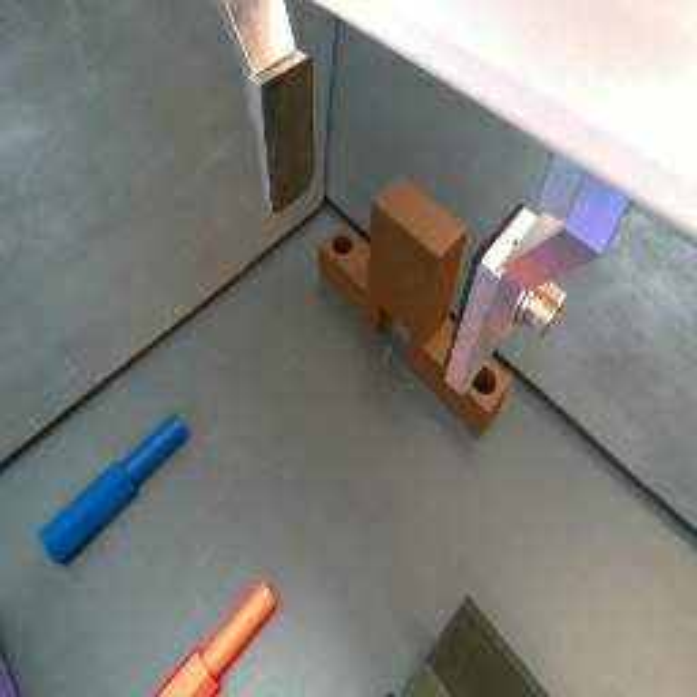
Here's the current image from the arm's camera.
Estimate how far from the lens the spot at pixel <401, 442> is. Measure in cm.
32.2 centimeters
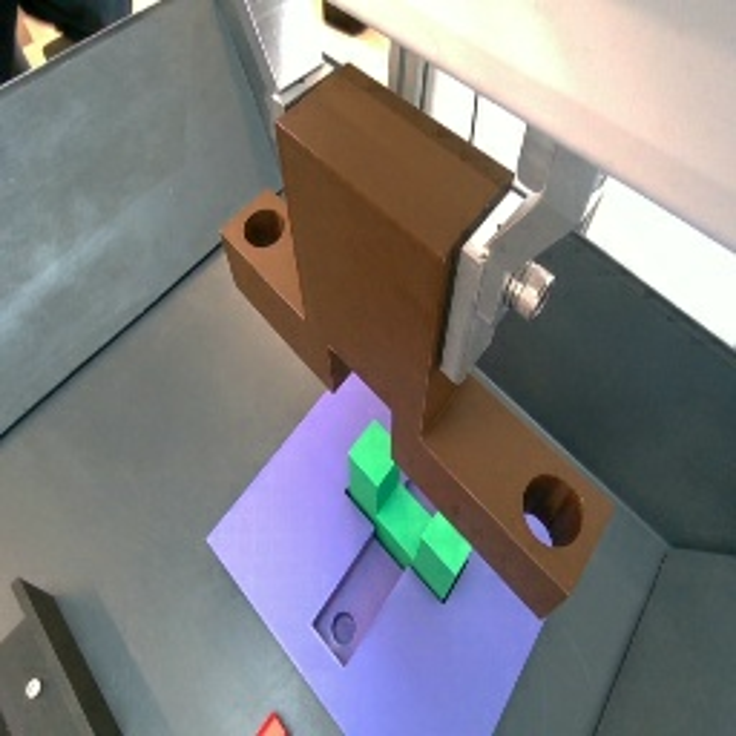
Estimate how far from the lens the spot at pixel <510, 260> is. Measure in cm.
10.3 centimeters
